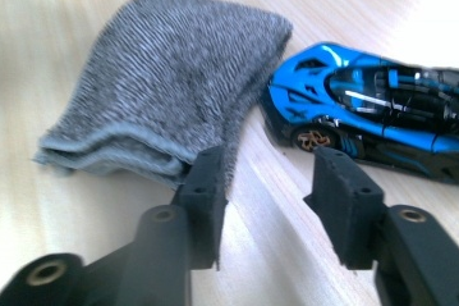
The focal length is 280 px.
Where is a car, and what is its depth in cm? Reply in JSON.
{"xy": [421, 120], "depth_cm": 13.4}
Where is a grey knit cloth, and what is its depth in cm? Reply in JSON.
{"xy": [184, 59], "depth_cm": 14.6}
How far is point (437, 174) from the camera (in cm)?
14.3
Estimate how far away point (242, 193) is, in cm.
13.9
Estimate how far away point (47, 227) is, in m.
0.13
